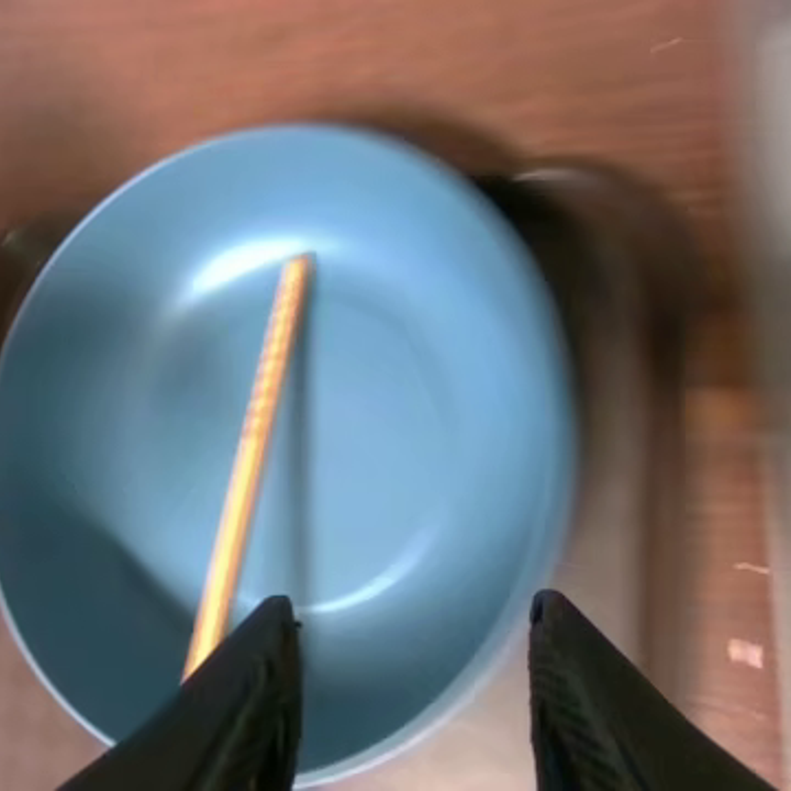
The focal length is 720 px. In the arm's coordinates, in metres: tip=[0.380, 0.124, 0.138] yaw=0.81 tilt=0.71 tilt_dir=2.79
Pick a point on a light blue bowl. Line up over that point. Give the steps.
Light blue bowl: pixel (411, 517)
Spot straight below the gripper: (516, 604)
Error right in the picture ≈ -0.044 m
Error up in the picture ≈ 0.024 m
Picture right, in the arm's axes = (cos(yaw), sin(yaw)) = (cos(0.81), sin(0.81)) = (0.689, 0.724)
Picture up, in the arm's axes = (-sin(yaw), cos(yaw)) = (-0.724, 0.689)
Move = error right * picture right + error up * picture up = -0.044 * (0.689, 0.724) + 0.024 * (-0.724, 0.689) = (-0.048, -0.015) m
Goal = tip + move = (0.380, 0.124) + (-0.048, -0.015) = (0.332, 0.109) m
Length of the move = sqrt((-0.048)^2 + (-0.015)^2) = 0.050 m
Lined up to begin with (within 0.02 m)? 0.050 >= 0.02, so no
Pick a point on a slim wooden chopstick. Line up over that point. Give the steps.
Slim wooden chopstick: pixel (255, 440)
Spot straight below the gripper: (516, 604)
Error right in the picture ≈ -0.100 m
Error up in the picture ≈ 0.051 m
Picture right, in the arm's axes = (cos(yaw), sin(yaw)) = (cos(0.81), sin(0.81)) = (0.689, 0.724)
Picture up, in the arm's axes = (-sin(yaw), cos(yaw)) = (-0.724, 0.689)
Move = error right * picture right + error up * picture up = -0.100 * (0.689, 0.724) + 0.051 * (-0.724, 0.689) = (-0.106, -0.037) m
Goal = tip + move = (0.380, 0.124) + (-0.106, -0.037) = (0.274, 0.087) m
Length of the move = sqrt((-0.106)^2 + (-0.037)^2) = 0.112 m
Lined up to begin with (within 0.02 m)? 0.112 >= 0.02, so no
